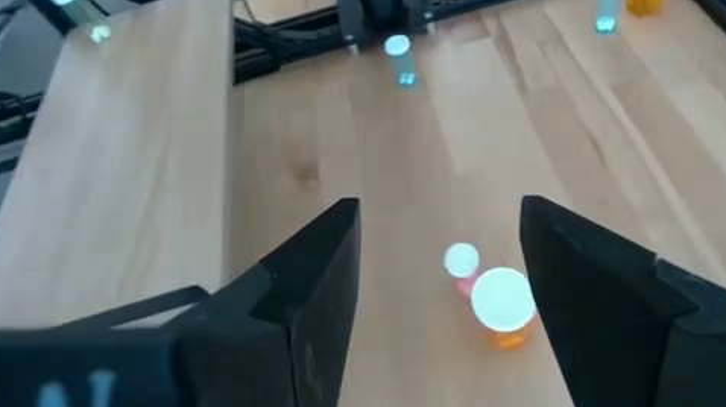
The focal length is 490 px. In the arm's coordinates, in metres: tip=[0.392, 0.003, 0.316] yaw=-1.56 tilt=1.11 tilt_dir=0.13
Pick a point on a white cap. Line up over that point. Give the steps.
White cap: at (501, 299)
Where the gripper would land: below the picture
Error right in the picture ≈ 0.003 m
Error up in the picture ≈ 0.091 m
Picture right, in the arm's axes = (cos(yaw), sin(yaw)) = (cos(-1.56), sin(-1.56)) = (0.011, -1.000)
Picture up, in the arm's axes = (-sin(yaw), cos(yaw)) = (1.000, 0.011)
Move = error right * picture right + error up * picture up = 0.003 * (0.011, -1.000) + 0.091 * (1.000, 0.011) = (0.091, -0.002) m
New position = tip + move = (0.392, 0.003) + (0.091, -0.002) = (0.483, 0.001) m
Length of the move = sqrt(0.091^2 + (-0.002)^2) = 0.091 m
Lined up to begin with (within 0.02 m)? 0.091 >= 0.02, so no
